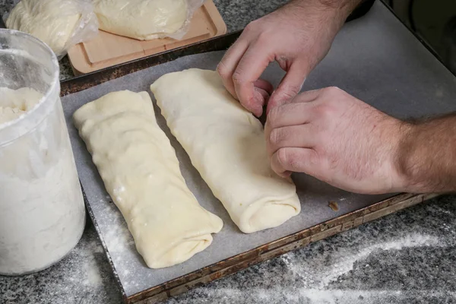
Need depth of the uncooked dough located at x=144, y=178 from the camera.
about 106.4 cm
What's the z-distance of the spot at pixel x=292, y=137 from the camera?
about 103.5 cm
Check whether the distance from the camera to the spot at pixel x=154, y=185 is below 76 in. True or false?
true
